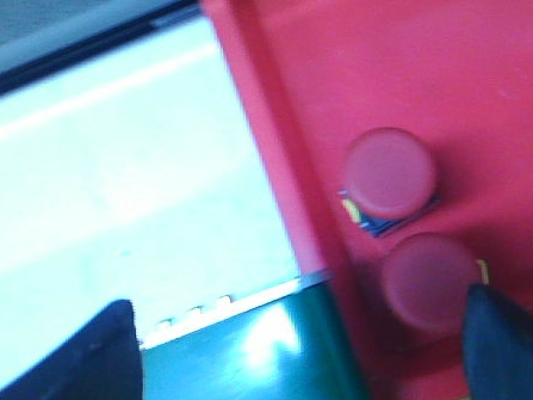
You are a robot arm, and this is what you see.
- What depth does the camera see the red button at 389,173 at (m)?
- 0.226 m
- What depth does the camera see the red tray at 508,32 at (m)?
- 0.298 m
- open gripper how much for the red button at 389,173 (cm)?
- 3.5 cm
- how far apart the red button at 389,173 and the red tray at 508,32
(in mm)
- 124 mm
